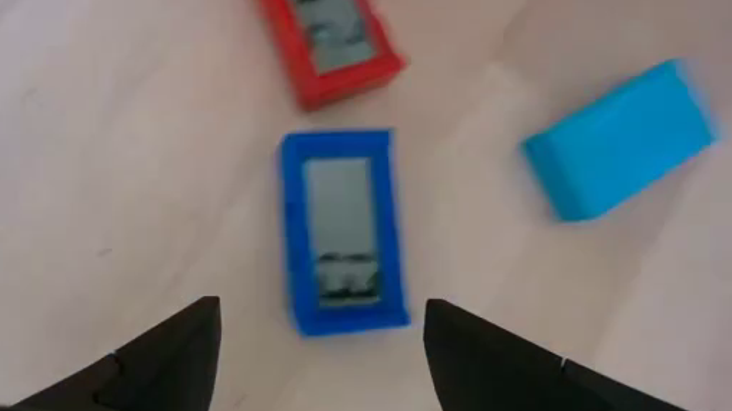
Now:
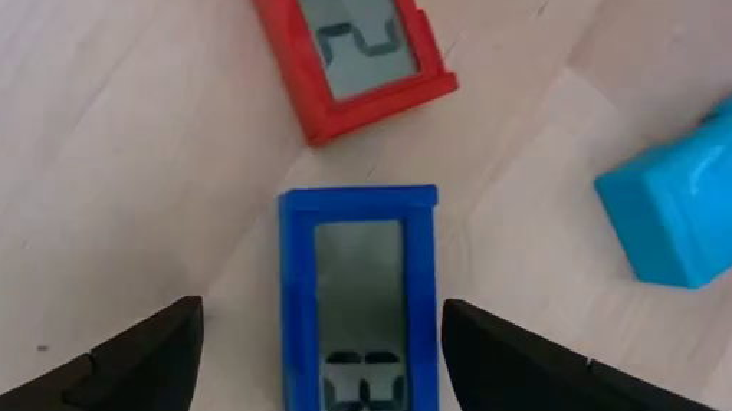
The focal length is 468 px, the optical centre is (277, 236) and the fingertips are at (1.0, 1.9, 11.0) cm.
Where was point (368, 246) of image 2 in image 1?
[347, 177]
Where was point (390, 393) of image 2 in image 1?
[367, 284]
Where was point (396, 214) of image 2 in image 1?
[366, 153]
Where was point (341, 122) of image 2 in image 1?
[324, 87]
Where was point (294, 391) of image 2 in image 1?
[294, 282]
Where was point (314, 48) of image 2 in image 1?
[303, 39]
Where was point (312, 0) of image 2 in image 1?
[303, 8]
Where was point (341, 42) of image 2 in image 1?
[323, 35]
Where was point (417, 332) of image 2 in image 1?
[385, 240]
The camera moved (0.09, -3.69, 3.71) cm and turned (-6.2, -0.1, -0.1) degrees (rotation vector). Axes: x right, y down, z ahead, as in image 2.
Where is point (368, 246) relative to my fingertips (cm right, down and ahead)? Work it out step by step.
Match in image 1: (347, 177)
Lens distortion: small
Without the rotation = (347, 177) rotated by (6.2, 0.1, 0.1) degrees = (349, 125)
Shift in y = 125 - 246 = -121 px
Pixels from centre = 125 - 236 = -111 px
Depth = (focal length × move down - pixels from centre × move ahead) / shift = (468 × (-3.69) - (-111) × 3.71) / (-121) = (-1726.92 - (-411.81)) / (-121) = -1315.11 / (-121) = 10.9 cm
Right of the camera = (x - centre x) × depth / focal length = (368 - 277) × 10.9 / 468 = 2.1 cm
Down from the camera = (y - centre y) × depth / focal length = (246 - 236) × 10.9 / 468 = 0.2 cm
From the fingertips = (right, down, depth) - fingertips = (2.1, 0.2, 10.9) - (1.0, 1.9, 11.0) = (1.1, -1.7, -0.1) cm
Is that point where the fingertips would close? maybe
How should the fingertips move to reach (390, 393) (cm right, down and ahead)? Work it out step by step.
Match in image 1: (367, 284)
Lens distortion: small
Without the rotation = (367, 284) rotated by (6.2, 0.1, 0.1) degrees = (367, 233)
Shift in y = 233 - 393 = -160 px
Pixels from centre = 233 - 236 = -3 px
Depth = (focal length × move down - pixels from centre × move ahead) / shift = (468 × (-3.69) - (-3) × 3.71) / (-160) = (-1726.92 - (-11.13)) / (-160) = -1715.79 / (-160) = 10.7 cm
Right of the camera = (x - centre x) × depth / focal length = (390 - 277) × 10.7 / 468 = 2.6 cm
Down from the camera = (y - centre y) × depth / focal length = (393 - 236) × 10.7 / 468 = 3.6 cm
From the fingertips = (right, down, depth) - fingertips = (2.6, 3.6, 10.7) - (1.0, 1.9, 11.0) = (1.6, 1.7, -0.3) cm
Is that point where the fingertips would close? maybe
